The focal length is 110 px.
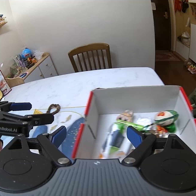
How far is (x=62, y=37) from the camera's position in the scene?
112.3cm

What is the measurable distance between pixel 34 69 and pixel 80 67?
51.6 cm

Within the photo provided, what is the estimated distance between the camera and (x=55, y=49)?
1.221 m

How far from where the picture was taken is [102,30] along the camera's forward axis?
41.71 inches

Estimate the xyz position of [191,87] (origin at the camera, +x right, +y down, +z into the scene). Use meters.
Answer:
(1.522, -0.176, 1.366)

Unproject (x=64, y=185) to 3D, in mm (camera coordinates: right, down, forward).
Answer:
(-15, 38, 37)

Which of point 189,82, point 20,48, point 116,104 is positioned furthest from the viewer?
point 189,82

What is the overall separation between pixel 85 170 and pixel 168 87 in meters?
0.321

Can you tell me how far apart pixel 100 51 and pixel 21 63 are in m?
0.938

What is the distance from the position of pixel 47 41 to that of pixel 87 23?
535 mm

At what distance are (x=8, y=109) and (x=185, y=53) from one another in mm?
2918

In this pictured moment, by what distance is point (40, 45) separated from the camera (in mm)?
1182

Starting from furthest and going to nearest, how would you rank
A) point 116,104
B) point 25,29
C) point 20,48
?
point 20,48
point 25,29
point 116,104

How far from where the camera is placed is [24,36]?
3.535ft

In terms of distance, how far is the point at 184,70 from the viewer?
1.738 meters

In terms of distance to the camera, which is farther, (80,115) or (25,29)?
(25,29)

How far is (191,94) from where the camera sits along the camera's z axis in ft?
1.861

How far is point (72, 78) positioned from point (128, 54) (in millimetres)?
860

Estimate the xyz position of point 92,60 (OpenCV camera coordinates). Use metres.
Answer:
(-0.058, -0.423, 1.233)

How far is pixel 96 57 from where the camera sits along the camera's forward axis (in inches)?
47.44

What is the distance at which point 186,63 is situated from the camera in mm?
1744

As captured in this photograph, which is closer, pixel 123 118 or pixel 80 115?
pixel 123 118
